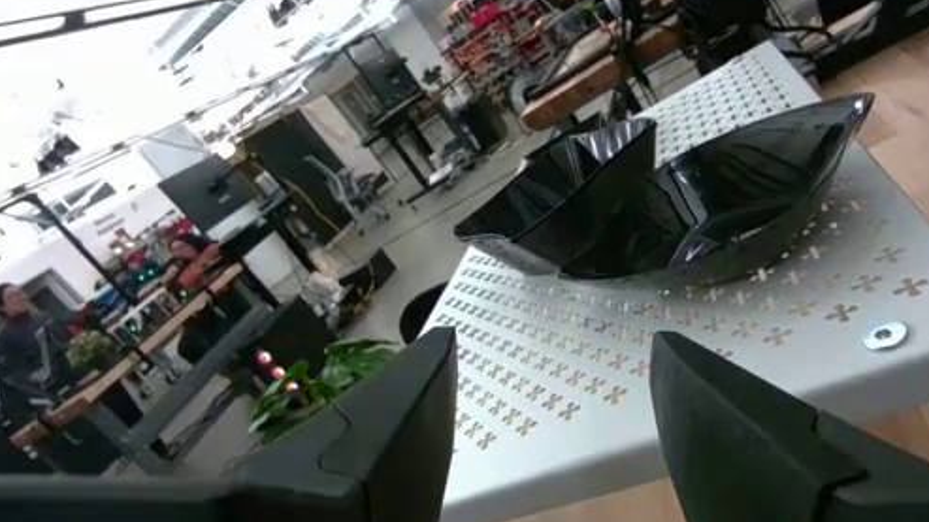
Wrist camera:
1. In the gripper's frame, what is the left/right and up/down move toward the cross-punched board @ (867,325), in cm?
9.0cm right / 2.0cm down.
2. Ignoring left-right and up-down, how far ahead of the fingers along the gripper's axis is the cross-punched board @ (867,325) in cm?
5.6cm.
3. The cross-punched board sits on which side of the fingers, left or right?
Right.
